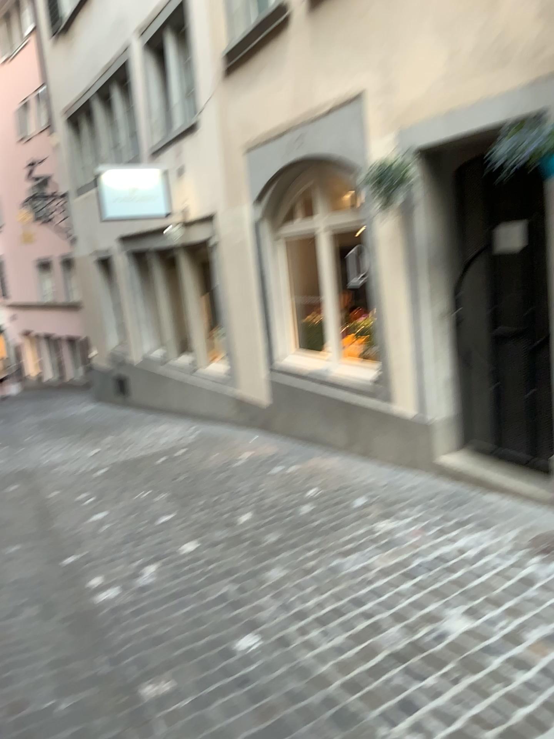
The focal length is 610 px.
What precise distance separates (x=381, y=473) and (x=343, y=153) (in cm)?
240

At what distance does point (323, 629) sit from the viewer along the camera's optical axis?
2.59 m

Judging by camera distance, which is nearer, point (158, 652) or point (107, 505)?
point (158, 652)

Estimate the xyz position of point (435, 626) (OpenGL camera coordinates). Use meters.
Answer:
(0.64, -1.04, -2.47)

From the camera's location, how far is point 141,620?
2.94 m

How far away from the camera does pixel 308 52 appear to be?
443cm

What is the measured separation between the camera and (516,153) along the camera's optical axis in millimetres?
3350

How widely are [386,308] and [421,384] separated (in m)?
0.61

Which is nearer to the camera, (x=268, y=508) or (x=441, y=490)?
(x=441, y=490)

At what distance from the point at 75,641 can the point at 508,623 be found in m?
1.91

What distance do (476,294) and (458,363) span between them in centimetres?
49

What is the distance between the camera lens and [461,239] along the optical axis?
3.91 m

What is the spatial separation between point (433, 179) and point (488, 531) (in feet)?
7.23

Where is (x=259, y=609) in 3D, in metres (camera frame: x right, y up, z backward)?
(-0.09, -1.12, -2.85)

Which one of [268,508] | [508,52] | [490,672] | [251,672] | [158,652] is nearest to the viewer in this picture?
[490,672]

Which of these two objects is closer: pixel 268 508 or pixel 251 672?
pixel 251 672

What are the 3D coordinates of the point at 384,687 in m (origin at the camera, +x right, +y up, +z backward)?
(0.38, -1.14, -2.18)

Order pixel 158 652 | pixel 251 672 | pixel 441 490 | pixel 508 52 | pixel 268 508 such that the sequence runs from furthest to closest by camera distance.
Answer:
1. pixel 268 508
2. pixel 441 490
3. pixel 508 52
4. pixel 158 652
5. pixel 251 672

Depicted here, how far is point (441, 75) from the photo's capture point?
3.53m

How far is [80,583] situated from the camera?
3451 mm

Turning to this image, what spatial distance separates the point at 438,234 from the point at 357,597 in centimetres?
234

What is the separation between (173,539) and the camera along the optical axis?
3.88 meters

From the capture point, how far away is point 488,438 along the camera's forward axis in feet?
13.5
